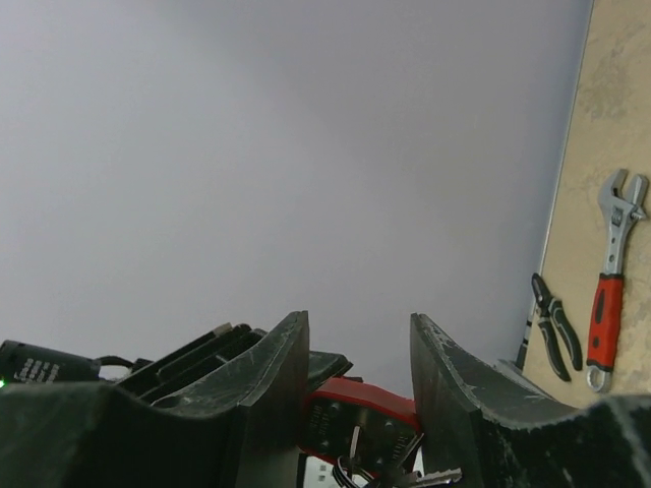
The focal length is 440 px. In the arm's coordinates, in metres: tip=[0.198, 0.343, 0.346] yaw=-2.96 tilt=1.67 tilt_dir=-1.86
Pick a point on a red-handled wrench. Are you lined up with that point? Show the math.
Red-handled wrench: at (624, 212)
Where the gripper would land, going straight down: right of the image
Offset right in the image: about 0.013 m (as if seen from straight overhead; perspective puts the point's pixel left of the landing spot)
Offset up in the image: about 0.339 m
Image right, in the arm's axes = (cos(yaw), sin(yaw)) = (cos(-2.96), sin(-2.96)) = (-0.984, -0.181)
Image up, in the arm's axes = (-sin(yaw), cos(yaw)) = (0.181, -0.984)
Move = offset right * image right + offset up * image up = 0.013 * (-0.984, -0.181) + 0.339 * (0.181, -0.984) = (0.049, -0.336) m
Target = tip + move = (0.198, 0.343) + (0.049, -0.336) = (0.247, 0.007) m
Length of the move = sqrt(0.049^2 + (-0.336)^2) = 0.340 m
Lined up (within 0.02 m)? 0.340 >= 0.02, so no
